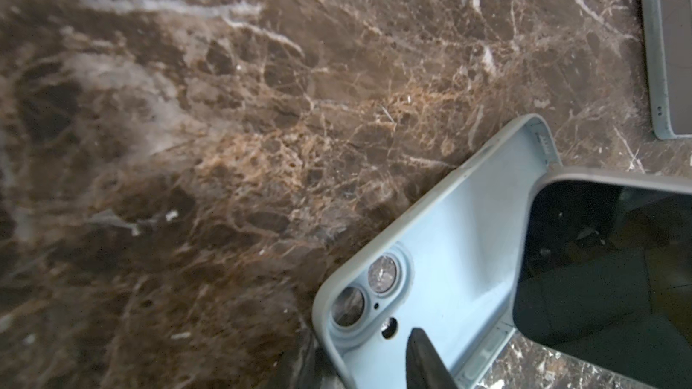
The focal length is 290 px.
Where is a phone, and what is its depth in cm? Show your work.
Position in the image: (646, 283)
Edge pixels: (641, 381), (663, 177)
Span in the image = sqrt((663 - 641)^2 + (381 - 177)^2) = 205 px
Actual span ≈ 6.5 cm
Depth = focal length * actual span / span in the image = 290 * 6.5 / 205 = 9.2 cm
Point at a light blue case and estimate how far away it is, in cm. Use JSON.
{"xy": [452, 243], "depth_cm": 12.8}
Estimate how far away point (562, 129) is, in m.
0.18
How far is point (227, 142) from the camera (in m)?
0.09
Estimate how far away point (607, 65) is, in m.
0.21
